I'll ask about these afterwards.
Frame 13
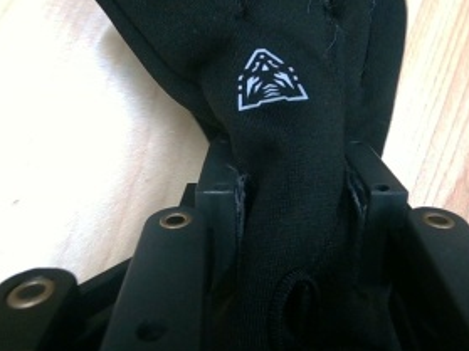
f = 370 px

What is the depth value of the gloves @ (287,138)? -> 8.4 cm
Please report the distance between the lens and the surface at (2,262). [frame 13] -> 10.6 cm
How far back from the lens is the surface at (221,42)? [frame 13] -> 9.1 cm
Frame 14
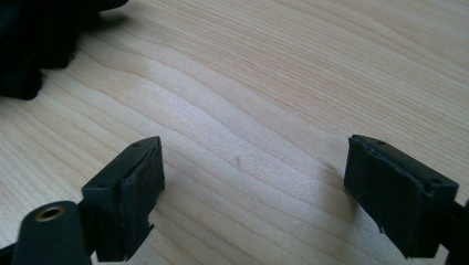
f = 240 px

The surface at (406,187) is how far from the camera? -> 6.2 cm
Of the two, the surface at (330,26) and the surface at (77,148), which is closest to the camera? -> the surface at (77,148)
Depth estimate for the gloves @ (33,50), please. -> 12.4 cm
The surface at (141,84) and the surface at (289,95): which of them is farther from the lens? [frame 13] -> the surface at (141,84)
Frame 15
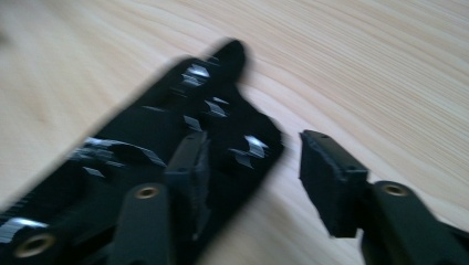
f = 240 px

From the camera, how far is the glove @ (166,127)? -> 12.2 cm
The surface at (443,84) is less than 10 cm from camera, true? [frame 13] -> no
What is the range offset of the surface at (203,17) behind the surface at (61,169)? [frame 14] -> 5.1 cm
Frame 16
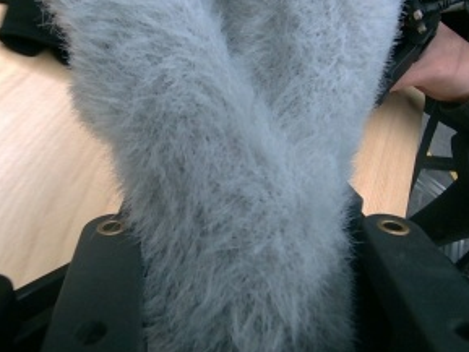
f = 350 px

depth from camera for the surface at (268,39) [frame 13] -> 9.0 cm
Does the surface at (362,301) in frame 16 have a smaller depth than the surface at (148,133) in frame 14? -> yes
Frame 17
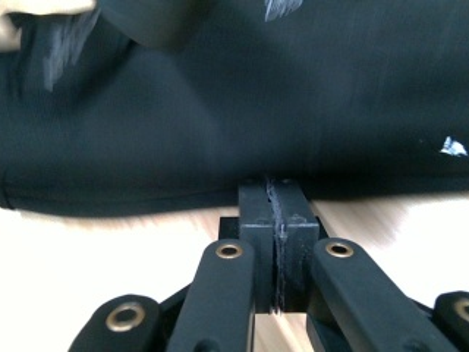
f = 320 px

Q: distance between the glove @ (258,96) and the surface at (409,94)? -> 5.3 cm
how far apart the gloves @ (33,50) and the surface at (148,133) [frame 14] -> 7.7 cm
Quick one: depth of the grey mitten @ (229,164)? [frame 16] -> 6.9 cm
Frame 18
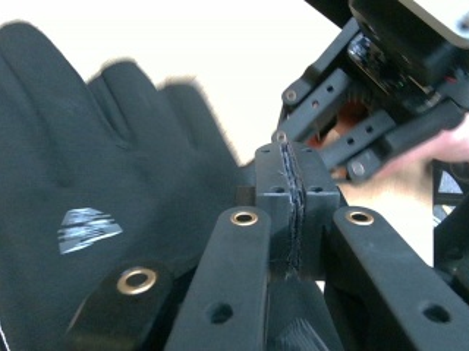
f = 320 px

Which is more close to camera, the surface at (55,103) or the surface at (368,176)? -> the surface at (368,176)
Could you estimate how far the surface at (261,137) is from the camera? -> 22.1 cm
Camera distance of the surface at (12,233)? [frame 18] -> 13.5 cm
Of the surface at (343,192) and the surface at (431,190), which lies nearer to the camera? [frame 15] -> the surface at (343,192)
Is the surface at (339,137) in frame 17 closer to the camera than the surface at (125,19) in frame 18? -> yes
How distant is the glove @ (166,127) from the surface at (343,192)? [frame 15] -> 8.7 cm
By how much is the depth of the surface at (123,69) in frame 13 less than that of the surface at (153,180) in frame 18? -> 4.7 cm
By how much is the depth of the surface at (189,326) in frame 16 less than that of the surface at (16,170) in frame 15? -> 6.9 cm
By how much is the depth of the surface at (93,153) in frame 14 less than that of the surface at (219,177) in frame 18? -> 7.5 cm
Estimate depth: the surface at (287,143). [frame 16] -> 7.4 cm
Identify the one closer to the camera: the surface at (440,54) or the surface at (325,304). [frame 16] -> the surface at (325,304)
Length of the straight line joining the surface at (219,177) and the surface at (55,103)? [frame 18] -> 9.3 cm
